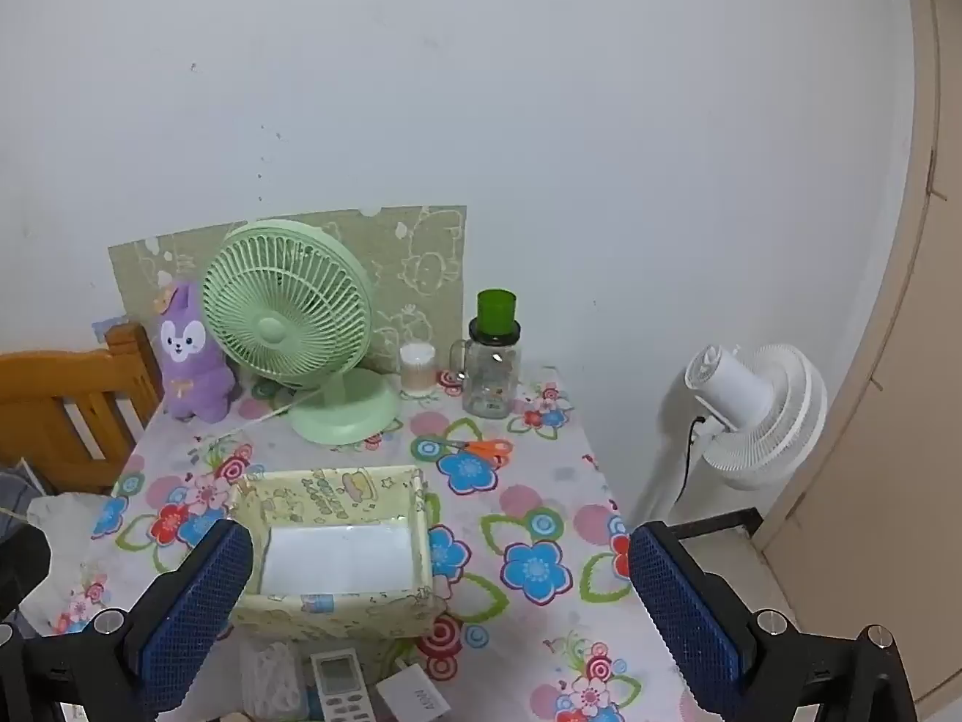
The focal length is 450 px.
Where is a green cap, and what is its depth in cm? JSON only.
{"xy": [494, 305], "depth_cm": 57.6}
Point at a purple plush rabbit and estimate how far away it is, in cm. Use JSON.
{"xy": [196, 374], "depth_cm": 62.8}
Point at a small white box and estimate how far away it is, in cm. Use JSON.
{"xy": [408, 693], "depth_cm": 33.7}
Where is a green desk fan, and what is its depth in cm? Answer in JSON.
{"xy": [286, 295], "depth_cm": 44.2}
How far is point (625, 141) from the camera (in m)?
0.571
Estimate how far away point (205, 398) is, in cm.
64.7
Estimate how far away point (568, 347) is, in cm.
78.9
